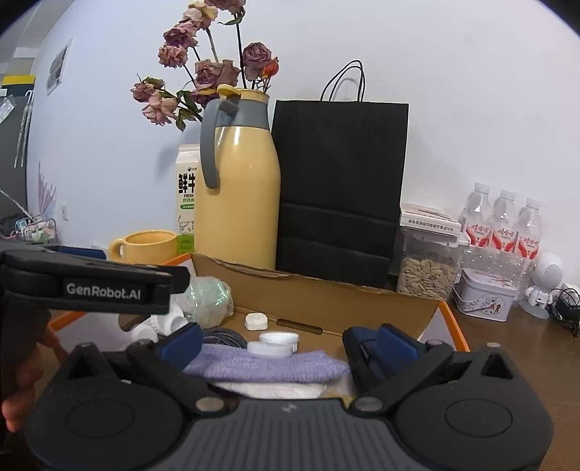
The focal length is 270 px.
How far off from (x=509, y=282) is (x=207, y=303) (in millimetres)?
492

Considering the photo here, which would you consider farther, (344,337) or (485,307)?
(485,307)

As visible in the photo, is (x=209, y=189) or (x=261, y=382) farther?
(x=209, y=189)

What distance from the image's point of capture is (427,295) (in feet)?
1.347

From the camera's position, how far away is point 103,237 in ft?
3.182

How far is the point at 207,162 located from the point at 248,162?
2.34 inches

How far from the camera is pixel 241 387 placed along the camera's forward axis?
15.2 cm

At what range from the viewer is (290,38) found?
1.559 ft

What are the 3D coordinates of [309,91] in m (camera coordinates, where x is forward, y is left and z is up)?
(0.506, -0.043, 0.372)

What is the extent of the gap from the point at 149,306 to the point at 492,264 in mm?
546

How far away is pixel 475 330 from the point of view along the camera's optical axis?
1.105ft

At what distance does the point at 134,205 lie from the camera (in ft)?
2.710

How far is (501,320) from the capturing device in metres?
0.358

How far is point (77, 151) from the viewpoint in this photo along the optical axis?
92.9cm

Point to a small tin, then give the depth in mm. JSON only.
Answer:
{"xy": [486, 298], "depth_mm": 359}

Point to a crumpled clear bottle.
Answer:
(210, 300)

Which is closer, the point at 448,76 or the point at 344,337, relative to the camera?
the point at 344,337

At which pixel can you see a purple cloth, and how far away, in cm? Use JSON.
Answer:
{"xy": [268, 364], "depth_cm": 17.2}

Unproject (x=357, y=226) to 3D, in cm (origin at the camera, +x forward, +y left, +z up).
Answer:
(44.2, -11.4, 5.9)

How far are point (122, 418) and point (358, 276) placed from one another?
0.447 metres

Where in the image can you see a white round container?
(277, 339)
